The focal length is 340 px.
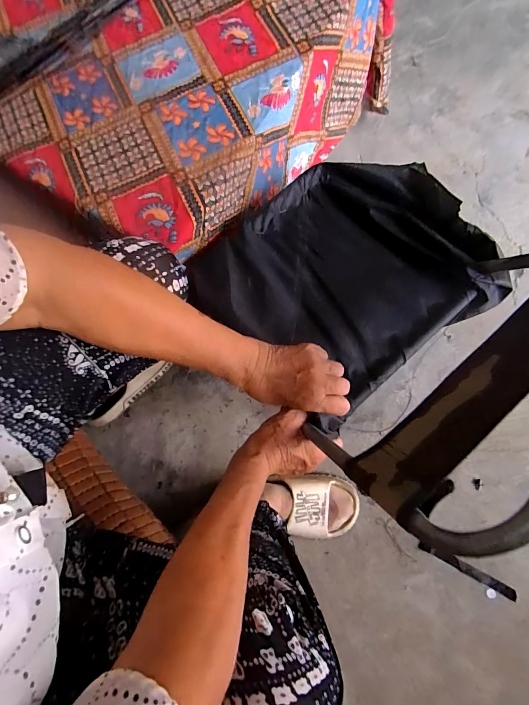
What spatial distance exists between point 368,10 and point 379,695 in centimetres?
107.9

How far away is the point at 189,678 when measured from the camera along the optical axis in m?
0.20

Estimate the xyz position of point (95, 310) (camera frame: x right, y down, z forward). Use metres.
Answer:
(-0.134, -0.033, 0.274)

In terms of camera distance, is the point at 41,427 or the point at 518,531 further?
the point at 41,427

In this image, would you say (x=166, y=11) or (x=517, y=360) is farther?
(x=166, y=11)

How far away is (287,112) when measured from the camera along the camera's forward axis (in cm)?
51.2

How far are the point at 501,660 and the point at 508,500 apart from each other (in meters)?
0.24

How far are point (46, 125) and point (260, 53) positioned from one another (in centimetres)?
33.3

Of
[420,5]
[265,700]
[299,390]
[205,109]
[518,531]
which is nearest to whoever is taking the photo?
[518,531]

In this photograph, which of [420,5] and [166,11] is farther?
[420,5]

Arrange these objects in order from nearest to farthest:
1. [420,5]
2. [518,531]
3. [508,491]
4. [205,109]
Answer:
[518,531] < [205,109] < [508,491] < [420,5]

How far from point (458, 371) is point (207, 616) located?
27.9 centimetres

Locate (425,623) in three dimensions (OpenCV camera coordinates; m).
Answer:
(0.268, 0.452, 0.574)

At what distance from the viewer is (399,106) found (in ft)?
2.77

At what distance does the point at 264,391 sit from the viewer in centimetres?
37.7

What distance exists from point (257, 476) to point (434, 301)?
0.32 metres

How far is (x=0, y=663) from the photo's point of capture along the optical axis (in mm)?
192

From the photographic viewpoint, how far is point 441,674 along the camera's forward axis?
54.7 centimetres

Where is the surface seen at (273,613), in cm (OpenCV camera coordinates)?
(0.7, 21.0, 27.8)

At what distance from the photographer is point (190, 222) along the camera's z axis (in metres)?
0.46

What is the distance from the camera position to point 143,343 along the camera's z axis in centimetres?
30.7

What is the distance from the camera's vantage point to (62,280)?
10.00 inches

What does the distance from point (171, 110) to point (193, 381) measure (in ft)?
1.53
